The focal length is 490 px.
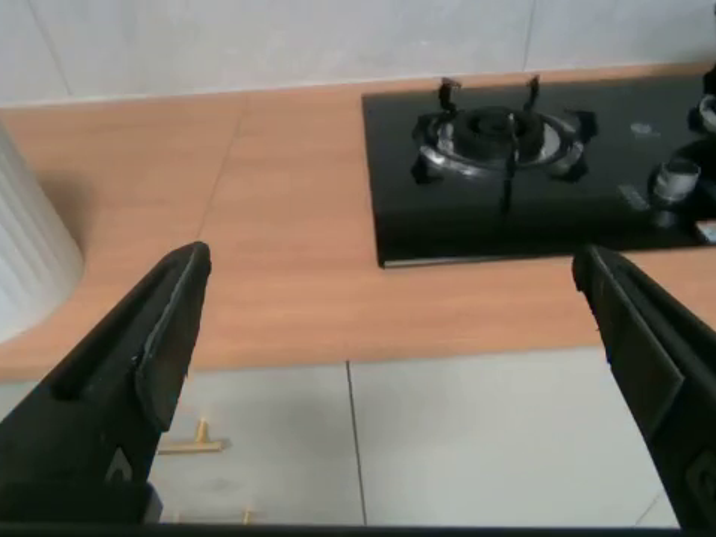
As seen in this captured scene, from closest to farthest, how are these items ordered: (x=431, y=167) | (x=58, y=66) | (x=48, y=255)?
(x=48, y=255) → (x=431, y=167) → (x=58, y=66)

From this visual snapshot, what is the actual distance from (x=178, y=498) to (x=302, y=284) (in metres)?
0.398

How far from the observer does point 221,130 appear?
2.367 feet

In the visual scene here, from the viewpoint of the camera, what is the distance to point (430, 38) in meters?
0.815

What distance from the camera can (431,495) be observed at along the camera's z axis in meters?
0.670

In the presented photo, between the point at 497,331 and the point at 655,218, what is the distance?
24.1 cm

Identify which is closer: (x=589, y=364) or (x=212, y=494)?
(x=589, y=364)

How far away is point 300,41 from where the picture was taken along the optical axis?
805 millimetres

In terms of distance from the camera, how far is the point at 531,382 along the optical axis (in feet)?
1.611

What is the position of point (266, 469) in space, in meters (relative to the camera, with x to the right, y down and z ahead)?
(-0.115, 0.253, 0.615)

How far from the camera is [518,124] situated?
2.122 ft

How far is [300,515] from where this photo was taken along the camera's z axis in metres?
0.713

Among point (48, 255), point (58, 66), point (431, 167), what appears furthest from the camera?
point (58, 66)

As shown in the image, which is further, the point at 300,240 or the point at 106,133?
the point at 106,133

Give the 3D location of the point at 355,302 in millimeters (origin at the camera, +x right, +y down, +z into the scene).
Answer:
(-2, 31, 453)

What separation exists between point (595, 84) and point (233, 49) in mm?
594

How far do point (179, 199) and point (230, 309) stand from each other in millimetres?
210

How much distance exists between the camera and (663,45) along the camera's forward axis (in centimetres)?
84.4

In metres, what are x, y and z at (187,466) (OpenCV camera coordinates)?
(-0.206, 0.239, 0.589)

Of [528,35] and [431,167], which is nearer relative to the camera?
[431,167]

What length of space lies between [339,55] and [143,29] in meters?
0.317

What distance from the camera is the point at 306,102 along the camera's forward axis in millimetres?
786

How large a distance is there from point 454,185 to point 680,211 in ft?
0.802
